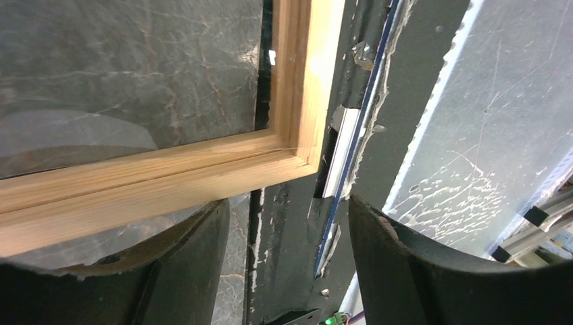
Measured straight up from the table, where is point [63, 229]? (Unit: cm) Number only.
1.6

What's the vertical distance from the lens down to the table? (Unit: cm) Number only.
12.0

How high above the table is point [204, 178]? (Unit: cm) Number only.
1.5

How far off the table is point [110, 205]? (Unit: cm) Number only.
1.6

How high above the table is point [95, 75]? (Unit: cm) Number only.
0.0

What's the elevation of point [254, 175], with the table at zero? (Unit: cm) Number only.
1.6

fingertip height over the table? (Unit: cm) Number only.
2.6

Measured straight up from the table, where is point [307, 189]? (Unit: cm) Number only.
0.0

